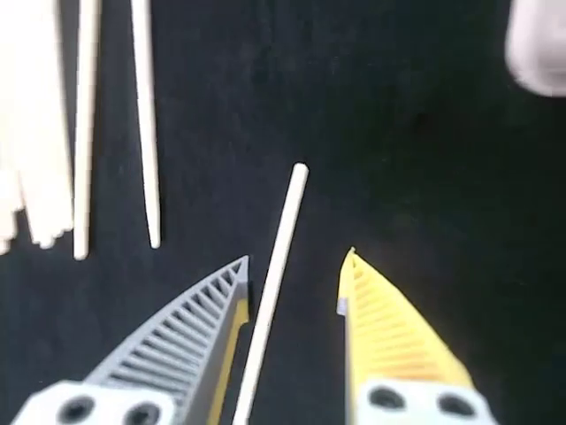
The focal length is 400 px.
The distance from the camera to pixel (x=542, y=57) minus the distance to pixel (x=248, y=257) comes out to -4.7 centimeters.
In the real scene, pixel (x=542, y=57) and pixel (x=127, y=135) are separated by 16.0 centimeters, point to point.
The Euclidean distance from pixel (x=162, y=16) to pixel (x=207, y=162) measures 6.0 centimeters.
